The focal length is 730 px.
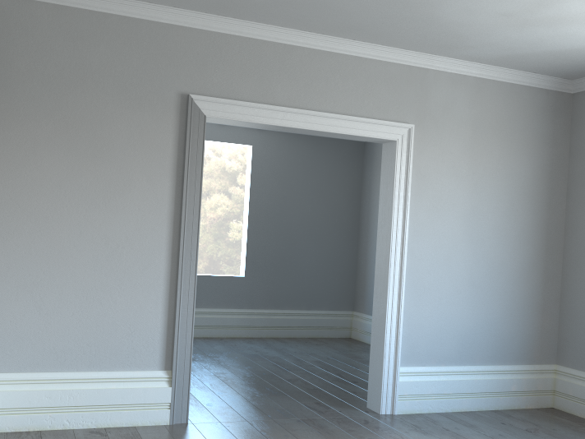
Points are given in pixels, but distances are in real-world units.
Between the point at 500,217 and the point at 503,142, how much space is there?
60 cm

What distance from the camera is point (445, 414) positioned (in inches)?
217

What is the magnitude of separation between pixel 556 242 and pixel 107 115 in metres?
3.73

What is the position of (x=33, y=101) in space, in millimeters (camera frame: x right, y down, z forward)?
(-1595, -725, 4617)

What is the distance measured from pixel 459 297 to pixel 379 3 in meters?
2.42

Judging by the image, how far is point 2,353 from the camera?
4543mm

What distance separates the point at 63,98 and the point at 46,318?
1382mm

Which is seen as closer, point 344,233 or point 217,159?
point 344,233

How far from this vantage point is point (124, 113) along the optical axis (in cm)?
481

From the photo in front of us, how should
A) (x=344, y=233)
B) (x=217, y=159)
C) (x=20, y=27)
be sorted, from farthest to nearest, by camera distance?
1. (x=217, y=159)
2. (x=344, y=233)
3. (x=20, y=27)

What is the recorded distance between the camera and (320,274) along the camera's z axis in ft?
31.6

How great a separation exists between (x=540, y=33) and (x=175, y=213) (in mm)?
2700

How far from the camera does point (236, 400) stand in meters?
5.65

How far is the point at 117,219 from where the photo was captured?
4.78 m

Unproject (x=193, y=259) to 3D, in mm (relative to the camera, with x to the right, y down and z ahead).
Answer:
(-664, 269, 4936)

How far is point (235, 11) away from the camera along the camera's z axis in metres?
4.84

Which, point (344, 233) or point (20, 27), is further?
point (344, 233)

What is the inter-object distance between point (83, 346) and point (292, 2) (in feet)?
8.32

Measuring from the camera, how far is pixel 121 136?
4.79m

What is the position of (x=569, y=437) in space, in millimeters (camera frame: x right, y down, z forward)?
(1951, 1536, 4986)

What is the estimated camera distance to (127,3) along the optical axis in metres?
4.76

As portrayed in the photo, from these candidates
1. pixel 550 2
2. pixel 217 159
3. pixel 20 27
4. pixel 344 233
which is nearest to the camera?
pixel 550 2

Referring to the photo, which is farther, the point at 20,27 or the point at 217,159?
the point at 217,159
